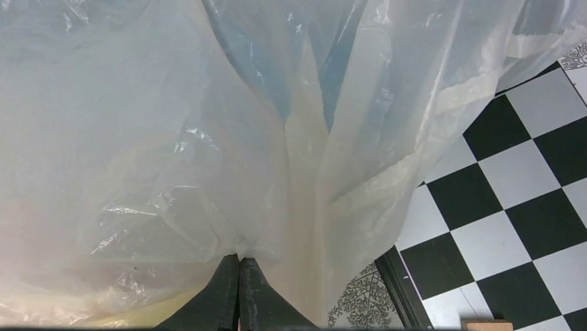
**Question:** How far forward is the checkerboard at (x=503, y=244), measured from the fingertips along where the gripper points? Use a full sentence.
**Answer:** Along where the gripper points, the separation between its tips and the checkerboard at (x=503, y=244) is 61 mm.

**Question:** Relative to my fingertips, how far to the side is the checkerboard at (x=503, y=244)? Use a full sentence.
**Answer:** Centering the tool tip on the checkerboard at (x=503, y=244) calls for a sideways translation of 171 mm to the right.

